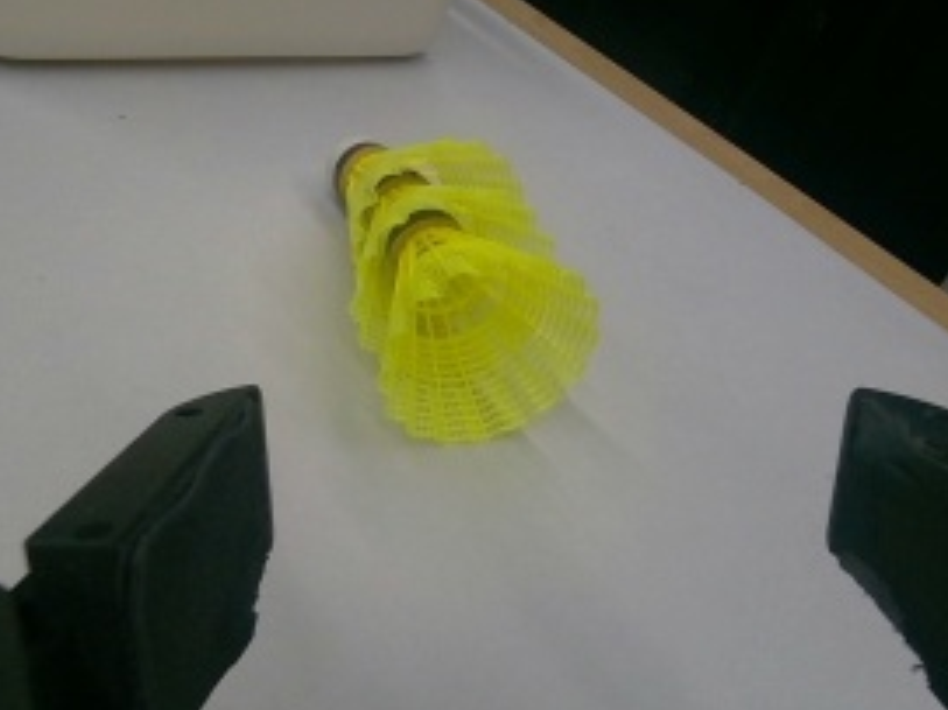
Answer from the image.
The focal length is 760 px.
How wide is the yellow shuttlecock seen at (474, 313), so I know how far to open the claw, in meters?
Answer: The yellow shuttlecock seen at (474, 313): about 0.067 meters.
